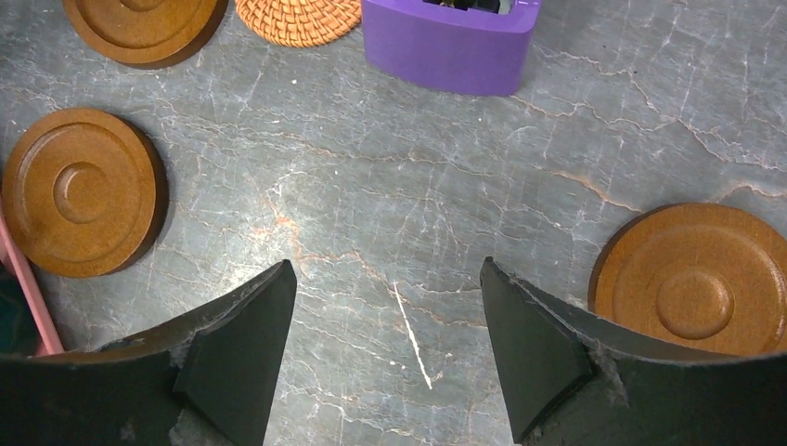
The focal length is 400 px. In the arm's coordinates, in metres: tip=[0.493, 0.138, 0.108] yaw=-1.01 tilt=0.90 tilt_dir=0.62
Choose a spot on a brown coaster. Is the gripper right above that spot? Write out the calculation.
Brown coaster: pixel (696, 279)
Going straight down, the gripper lands at: (402, 253)
Offset right in the image ~ 0.165 m
Offset up in the image ~ -0.013 m
Image right, in the arm's axes = (cos(yaw), sin(yaw)) = (cos(-1.01), sin(-1.01)) = (0.532, -0.847)
Image up, in the arm's axes = (-sin(yaw), cos(yaw)) = (0.847, 0.532)
Move = offset right * image right + offset up * image up = 0.165 * (0.532, -0.847) + (-0.013) * (0.847, 0.532) = (0.077, -0.147) m
Goal = tip + move = (0.493, 0.138) + (0.077, -0.147) = (0.570, -0.009) m
Distance to move = sqrt(0.077**2 + (-0.147)**2) = 0.166 m
Lined up (within 0.02 m)? 0.166 >= 0.02, so no
